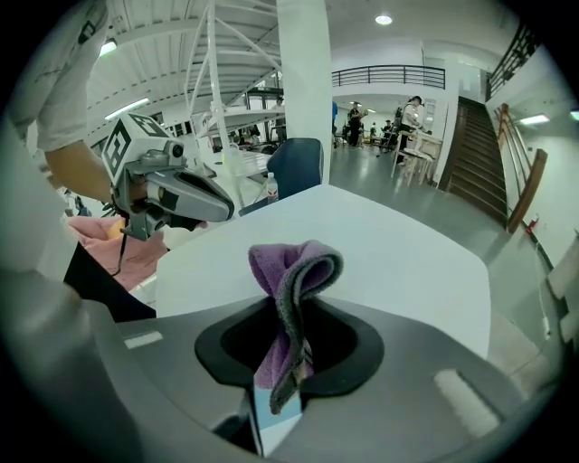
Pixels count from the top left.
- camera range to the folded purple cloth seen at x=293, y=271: 8.2 cm.
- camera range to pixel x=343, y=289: 20.6 cm.
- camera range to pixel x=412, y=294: 17.7 cm.
